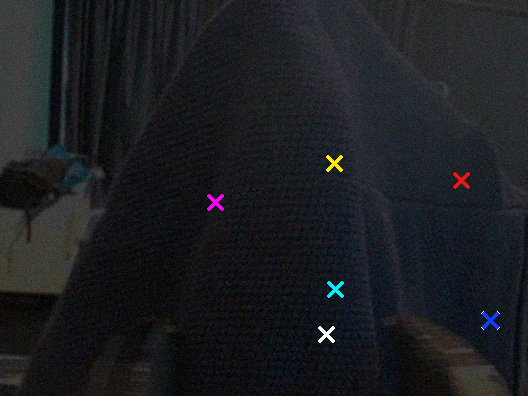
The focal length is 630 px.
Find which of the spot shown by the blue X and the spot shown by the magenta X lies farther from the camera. The spot shown by the blue X.
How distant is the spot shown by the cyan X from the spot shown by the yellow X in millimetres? Approx. 20 mm.
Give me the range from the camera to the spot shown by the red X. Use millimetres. Approx. 171 mm.
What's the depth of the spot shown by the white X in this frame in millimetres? Approx. 90 mm.
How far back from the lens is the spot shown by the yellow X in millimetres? Approx. 97 mm.
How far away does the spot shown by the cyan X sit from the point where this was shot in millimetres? Approx. 92 mm.
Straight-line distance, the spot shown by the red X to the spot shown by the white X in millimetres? Approx. 95 mm.
